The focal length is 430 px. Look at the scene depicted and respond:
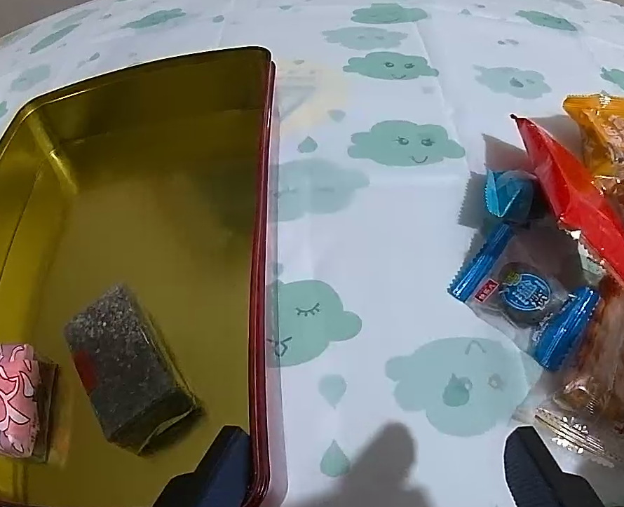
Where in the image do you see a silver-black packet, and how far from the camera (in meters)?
[130,367], 0.153 meters

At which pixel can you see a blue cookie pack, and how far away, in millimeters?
(526,294), 170 millimeters

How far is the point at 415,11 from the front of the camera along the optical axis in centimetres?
36.4

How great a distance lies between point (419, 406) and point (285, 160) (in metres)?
0.155

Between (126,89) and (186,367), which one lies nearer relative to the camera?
(186,367)

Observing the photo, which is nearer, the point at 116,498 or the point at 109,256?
the point at 116,498

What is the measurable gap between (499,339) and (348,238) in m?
0.087

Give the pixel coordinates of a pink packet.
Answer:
[8, 399]

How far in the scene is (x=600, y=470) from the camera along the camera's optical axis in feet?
0.456

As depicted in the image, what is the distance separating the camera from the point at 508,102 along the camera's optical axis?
0.910 ft

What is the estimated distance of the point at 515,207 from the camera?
0.643 ft

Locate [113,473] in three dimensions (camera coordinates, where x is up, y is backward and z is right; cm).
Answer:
(-9.1, -15.7, -9.1)

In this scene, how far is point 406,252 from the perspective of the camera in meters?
0.207

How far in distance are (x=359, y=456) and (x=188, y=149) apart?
0.202m

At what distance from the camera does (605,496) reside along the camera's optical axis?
131mm

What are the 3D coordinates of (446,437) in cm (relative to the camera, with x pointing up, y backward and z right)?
(-7.4, -15.6, 5.3)

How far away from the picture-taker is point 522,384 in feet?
0.543

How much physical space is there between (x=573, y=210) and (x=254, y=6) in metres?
0.364

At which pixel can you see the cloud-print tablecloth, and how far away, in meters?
(403,34), 0.334 meters

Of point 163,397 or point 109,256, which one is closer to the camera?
point 163,397

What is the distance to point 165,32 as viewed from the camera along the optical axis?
0.365 meters
